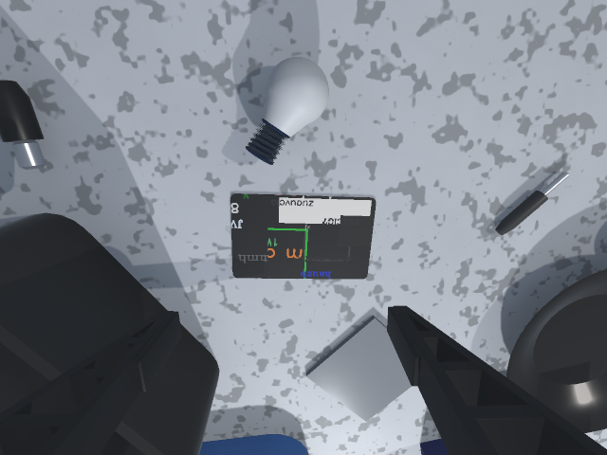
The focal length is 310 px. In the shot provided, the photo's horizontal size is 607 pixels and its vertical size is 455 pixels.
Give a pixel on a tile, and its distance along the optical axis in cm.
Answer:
(362,371), 21.8 cm

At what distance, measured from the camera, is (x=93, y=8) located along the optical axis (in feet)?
0.477

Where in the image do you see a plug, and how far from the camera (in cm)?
(20,125), 14.6 cm

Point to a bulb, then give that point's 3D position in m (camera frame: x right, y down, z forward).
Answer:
(289, 104), at (-0.006, -0.055, 0.137)

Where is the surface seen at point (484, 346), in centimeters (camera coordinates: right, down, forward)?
(13.2, 8.7, 22.3)

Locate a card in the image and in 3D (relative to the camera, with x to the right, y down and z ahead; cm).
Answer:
[301,236], at (-0.1, 0.5, 18.7)

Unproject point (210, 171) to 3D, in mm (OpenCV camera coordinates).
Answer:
(-53, -32, 172)

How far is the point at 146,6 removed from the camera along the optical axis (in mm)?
146

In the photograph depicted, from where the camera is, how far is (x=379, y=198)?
0.602 ft

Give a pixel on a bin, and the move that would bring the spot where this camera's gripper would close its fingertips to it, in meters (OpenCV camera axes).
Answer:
[82,315], offset (-0.096, 0.005, 0.024)

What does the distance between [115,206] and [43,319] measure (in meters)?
0.069

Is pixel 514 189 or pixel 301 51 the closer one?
pixel 301 51

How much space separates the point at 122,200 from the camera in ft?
0.570

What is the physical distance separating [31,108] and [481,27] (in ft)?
0.757

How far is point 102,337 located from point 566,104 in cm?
27.5

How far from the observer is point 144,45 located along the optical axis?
15.1 cm

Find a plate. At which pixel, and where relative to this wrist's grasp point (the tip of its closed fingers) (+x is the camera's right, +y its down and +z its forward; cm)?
[567, 354], offset (20.2, 5.7, 10.5)

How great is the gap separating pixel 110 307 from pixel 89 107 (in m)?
0.104

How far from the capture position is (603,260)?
8.15 inches

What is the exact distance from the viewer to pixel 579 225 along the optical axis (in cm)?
19.8

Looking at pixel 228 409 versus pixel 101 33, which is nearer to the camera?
pixel 101 33

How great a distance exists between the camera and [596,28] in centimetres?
16.2

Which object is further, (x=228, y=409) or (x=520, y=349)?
(x=228, y=409)
